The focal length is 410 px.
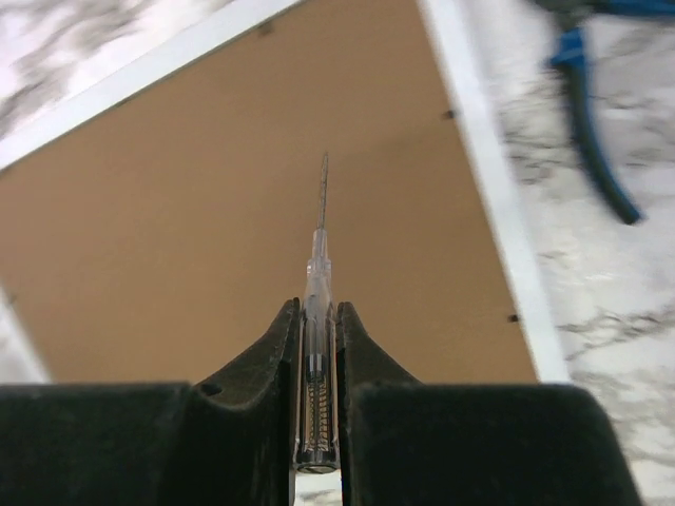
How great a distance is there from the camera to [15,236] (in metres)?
0.349

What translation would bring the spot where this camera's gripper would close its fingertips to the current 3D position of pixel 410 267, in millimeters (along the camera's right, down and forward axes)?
(53, -12, 129)

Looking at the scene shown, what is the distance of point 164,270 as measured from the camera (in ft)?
1.026

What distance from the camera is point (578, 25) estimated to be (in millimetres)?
217

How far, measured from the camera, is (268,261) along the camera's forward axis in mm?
292

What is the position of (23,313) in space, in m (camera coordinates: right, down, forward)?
(-0.290, 0.052, 0.373)

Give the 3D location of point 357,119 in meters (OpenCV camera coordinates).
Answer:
(0.010, -0.083, 0.251)

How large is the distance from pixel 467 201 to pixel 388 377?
0.200 m

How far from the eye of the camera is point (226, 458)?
0.052 m

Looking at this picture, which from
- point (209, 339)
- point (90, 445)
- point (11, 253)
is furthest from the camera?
point (11, 253)

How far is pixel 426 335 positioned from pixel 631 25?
0.212 meters

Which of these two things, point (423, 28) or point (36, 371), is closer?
point (423, 28)

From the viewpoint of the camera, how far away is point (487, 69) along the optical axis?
0.235 m

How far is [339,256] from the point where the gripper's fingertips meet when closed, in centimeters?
14.1

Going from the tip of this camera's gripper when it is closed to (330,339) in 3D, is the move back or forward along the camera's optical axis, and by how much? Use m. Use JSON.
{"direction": "back", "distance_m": 0.023}

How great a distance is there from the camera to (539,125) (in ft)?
0.779

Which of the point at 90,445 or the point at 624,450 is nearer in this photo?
the point at 90,445

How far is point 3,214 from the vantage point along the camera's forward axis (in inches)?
13.68

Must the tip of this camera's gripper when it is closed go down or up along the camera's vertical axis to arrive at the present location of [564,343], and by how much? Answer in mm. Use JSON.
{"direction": "down", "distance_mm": 38}

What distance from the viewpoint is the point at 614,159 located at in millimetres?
232

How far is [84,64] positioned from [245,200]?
6.42 inches

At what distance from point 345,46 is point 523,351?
224mm

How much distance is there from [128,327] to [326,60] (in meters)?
0.260

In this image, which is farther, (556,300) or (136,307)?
(136,307)

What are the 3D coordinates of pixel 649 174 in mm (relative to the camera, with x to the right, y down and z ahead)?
(174, -46, 230)

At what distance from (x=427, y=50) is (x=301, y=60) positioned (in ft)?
0.243

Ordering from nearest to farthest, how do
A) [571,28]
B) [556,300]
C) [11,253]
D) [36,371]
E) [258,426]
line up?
[258,426] < [571,28] < [556,300] < [11,253] < [36,371]
